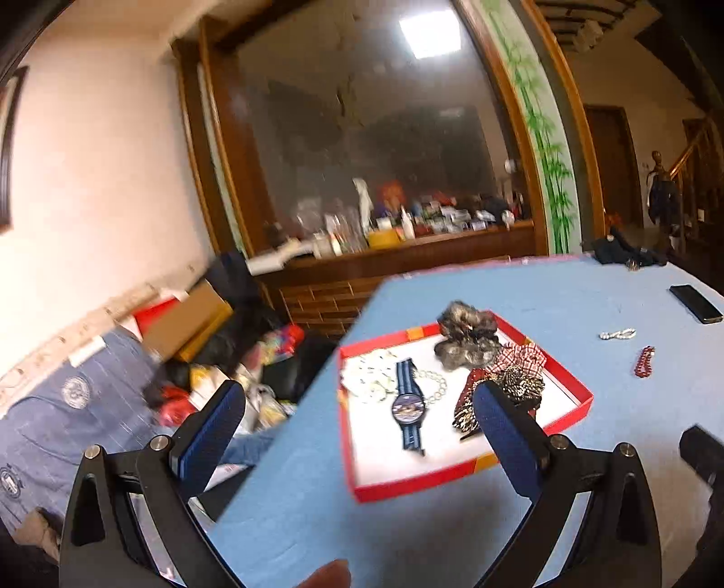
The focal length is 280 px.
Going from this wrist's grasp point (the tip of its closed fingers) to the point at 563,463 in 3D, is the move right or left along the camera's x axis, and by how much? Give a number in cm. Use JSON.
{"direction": "right", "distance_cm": 5.6}

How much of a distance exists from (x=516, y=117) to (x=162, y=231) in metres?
1.729

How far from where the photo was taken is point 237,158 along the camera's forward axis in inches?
44.94

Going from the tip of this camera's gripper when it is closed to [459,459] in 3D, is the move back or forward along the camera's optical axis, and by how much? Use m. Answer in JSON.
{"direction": "forward", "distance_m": 0.099}

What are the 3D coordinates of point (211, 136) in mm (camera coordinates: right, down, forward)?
(-829, -927, 1186)

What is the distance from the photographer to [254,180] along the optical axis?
4.067 feet

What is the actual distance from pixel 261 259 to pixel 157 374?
0.672 metres

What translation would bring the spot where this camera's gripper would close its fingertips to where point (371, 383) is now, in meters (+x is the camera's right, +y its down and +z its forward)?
(0.015, 0.065, 0.206)

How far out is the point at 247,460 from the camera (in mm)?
670

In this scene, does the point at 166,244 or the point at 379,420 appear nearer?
the point at 379,420

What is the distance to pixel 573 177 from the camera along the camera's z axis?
0.751 m

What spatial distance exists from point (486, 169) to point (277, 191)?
0.954 m

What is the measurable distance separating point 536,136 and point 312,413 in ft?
3.703

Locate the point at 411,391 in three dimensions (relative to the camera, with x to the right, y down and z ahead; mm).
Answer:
(60, 104, 312)

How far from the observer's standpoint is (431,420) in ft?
0.946

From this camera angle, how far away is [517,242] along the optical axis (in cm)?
81.5

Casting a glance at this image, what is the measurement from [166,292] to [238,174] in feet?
2.258

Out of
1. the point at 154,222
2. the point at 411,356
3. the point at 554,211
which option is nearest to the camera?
the point at 411,356

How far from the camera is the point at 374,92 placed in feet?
2.884

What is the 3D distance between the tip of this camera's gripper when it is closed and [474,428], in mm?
179

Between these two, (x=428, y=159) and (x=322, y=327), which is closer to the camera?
(x=428, y=159)

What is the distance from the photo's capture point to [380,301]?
69.5 cm

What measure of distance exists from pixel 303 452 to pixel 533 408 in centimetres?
26.1

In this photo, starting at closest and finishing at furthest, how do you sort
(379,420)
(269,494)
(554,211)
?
(269,494), (379,420), (554,211)

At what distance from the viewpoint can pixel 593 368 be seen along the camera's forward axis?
26.6 cm

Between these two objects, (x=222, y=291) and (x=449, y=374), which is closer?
(x=449, y=374)

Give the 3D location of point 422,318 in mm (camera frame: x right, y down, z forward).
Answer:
(124, 31, 545)
